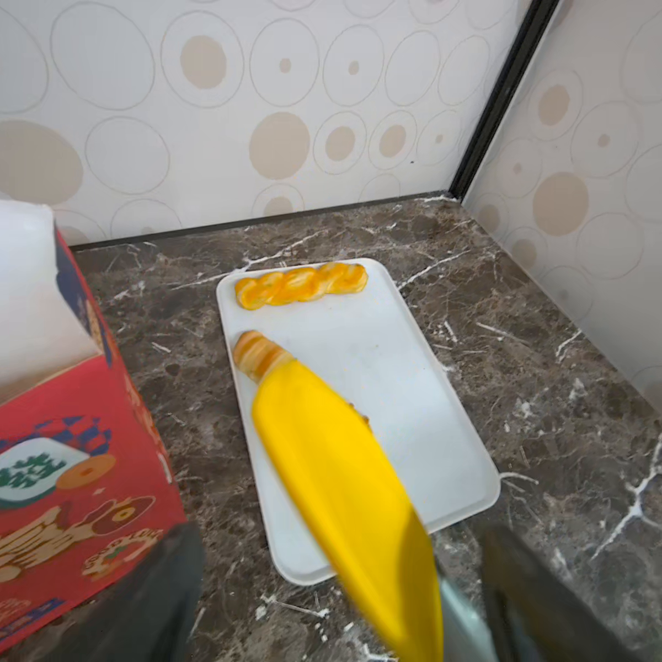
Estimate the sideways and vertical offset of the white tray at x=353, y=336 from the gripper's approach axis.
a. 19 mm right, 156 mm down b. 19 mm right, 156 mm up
a
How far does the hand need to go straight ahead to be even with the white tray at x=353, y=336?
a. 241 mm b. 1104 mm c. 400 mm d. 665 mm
c
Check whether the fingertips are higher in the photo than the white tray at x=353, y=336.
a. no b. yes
a
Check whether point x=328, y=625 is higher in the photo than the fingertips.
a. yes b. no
b
